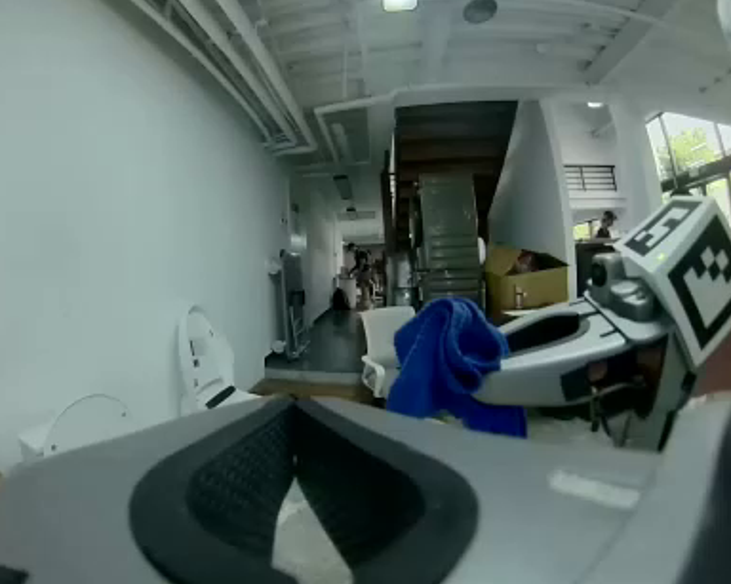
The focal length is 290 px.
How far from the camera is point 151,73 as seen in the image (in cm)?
99.0

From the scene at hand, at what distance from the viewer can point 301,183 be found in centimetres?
400.0

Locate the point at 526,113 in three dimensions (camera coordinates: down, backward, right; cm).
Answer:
(-178.5, -267.1, 180.2)

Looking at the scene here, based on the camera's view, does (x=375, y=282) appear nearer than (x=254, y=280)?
No

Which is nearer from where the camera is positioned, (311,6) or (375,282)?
(311,6)

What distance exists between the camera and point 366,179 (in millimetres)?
4298

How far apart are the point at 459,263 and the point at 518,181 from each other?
1.484 m

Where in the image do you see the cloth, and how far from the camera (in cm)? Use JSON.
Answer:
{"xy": [450, 358], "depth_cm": 17.4}

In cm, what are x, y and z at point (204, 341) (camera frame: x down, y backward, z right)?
(31.6, -150.6, -92.1)

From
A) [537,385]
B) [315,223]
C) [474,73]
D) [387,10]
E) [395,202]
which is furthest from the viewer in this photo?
[315,223]

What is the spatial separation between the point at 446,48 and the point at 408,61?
343mm

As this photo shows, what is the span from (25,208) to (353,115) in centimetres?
291.3

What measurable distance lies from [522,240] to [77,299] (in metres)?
3.846

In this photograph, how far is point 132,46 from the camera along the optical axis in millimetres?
812

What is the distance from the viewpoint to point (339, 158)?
3.620 meters

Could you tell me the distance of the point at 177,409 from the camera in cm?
132.8

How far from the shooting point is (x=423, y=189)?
2571 mm

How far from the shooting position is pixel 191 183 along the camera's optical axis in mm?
1458
